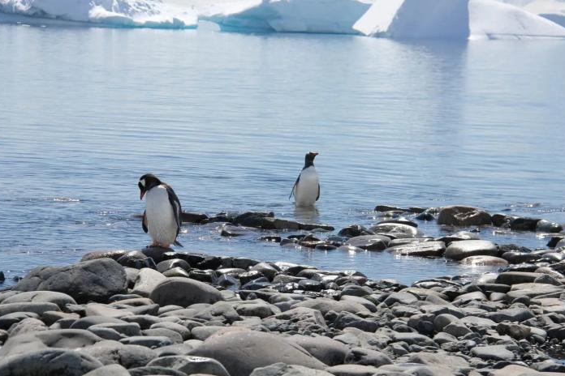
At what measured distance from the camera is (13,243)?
64.9ft

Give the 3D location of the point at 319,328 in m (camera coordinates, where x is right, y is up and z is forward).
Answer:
(0.23, -0.90, 12.30)

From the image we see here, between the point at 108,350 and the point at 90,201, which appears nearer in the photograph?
the point at 108,350

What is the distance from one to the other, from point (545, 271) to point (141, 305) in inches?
198

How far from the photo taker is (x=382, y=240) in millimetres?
20343

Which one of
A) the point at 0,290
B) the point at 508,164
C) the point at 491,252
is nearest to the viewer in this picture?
the point at 0,290

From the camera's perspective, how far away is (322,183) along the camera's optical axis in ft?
98.4

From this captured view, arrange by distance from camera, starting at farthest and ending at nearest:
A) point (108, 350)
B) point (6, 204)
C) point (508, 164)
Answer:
point (508, 164), point (6, 204), point (108, 350)

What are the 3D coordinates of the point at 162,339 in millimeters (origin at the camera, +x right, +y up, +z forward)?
(-657, -831, 10624)

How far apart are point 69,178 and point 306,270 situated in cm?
1215

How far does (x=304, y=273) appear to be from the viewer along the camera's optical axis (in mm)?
16499

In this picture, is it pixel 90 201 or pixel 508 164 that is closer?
pixel 90 201

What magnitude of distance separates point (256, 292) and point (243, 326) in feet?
8.05

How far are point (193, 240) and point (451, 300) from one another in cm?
614

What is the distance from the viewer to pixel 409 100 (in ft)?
201

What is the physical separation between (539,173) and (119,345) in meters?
24.2

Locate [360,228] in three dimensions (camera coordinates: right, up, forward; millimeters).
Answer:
(865, -448, 21593)

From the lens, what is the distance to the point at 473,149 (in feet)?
129

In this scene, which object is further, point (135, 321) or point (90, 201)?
point (90, 201)

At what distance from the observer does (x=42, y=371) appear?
8952 millimetres

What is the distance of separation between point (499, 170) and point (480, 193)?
4882mm

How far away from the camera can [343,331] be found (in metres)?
12.3

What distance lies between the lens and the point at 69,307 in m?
12.6
